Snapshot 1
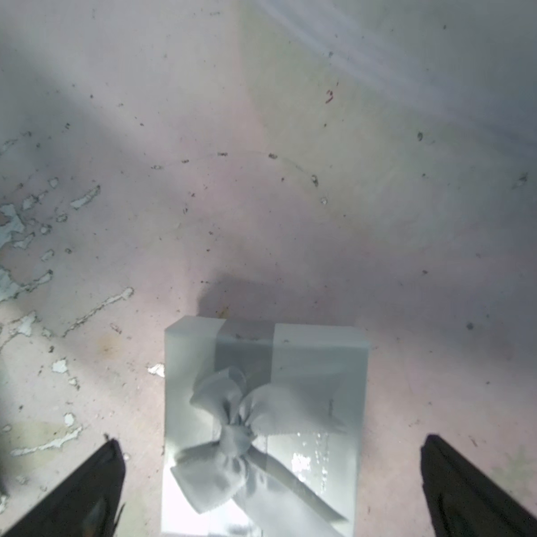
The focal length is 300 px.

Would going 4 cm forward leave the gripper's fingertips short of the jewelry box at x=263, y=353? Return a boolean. false
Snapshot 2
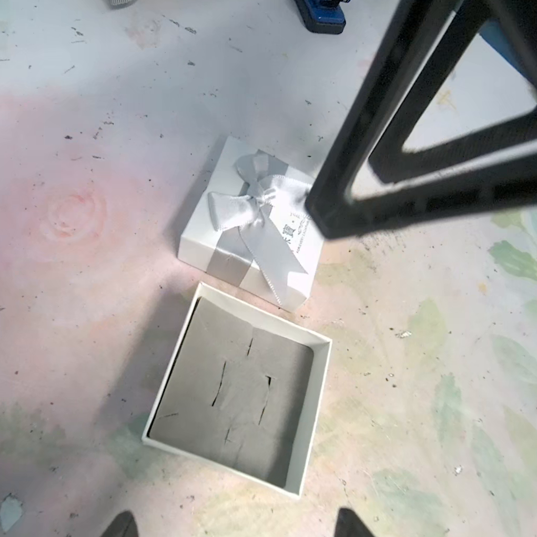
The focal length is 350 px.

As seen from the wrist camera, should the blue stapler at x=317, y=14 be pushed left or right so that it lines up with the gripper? left
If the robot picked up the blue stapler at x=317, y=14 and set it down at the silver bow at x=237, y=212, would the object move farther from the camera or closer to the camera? closer
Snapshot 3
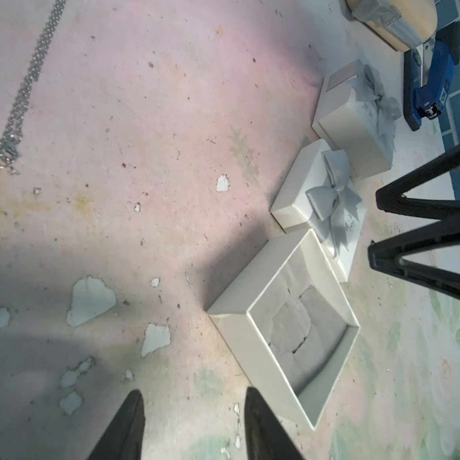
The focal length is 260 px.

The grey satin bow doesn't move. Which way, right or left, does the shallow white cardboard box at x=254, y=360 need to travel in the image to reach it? right
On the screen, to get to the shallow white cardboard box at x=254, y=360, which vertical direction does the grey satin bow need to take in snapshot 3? down
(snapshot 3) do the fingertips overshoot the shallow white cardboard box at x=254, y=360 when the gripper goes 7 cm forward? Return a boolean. true
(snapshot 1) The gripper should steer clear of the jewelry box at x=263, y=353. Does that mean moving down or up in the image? down
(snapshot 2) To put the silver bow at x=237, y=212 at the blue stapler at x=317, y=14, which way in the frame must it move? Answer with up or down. up
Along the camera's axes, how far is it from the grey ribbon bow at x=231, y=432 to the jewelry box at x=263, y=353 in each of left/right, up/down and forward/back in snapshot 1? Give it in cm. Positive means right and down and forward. 1, -2, 1
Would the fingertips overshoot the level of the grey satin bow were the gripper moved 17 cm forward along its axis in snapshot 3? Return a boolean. true
